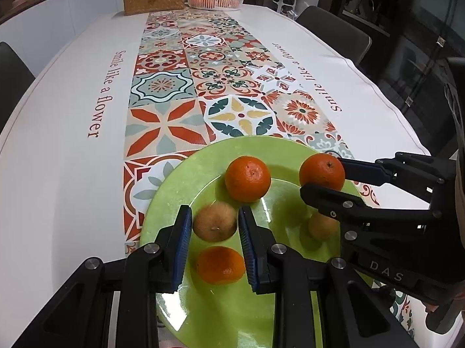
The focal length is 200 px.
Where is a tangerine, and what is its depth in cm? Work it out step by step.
Location: (247, 178)
Opposite edges: (236, 200), (258, 158)
Apparent span = √((258 - 236)² + (200 - 158)²) = 47 px
True span ≈ 4.1 cm
Distance from the camera = focal length · true span / apparent span = 200 · 4.1 / 47 = 17.4 cm
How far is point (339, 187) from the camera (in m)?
0.139
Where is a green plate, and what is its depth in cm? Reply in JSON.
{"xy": [181, 186], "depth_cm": 17.4}
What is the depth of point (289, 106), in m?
0.285
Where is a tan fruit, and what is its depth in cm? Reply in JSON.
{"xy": [321, 226], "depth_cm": 15.1}
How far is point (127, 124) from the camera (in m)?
0.243
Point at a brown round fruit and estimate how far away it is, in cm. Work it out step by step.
Location: (214, 223)
Opposite edges: (193, 220), (237, 222)
Apparent span = √((237 - 193)² + (222 - 220)²) = 44 px
True span ≈ 2.5 cm
Distance from the camera = focal length · true span / apparent span = 200 · 2.5 / 44 = 11.4 cm
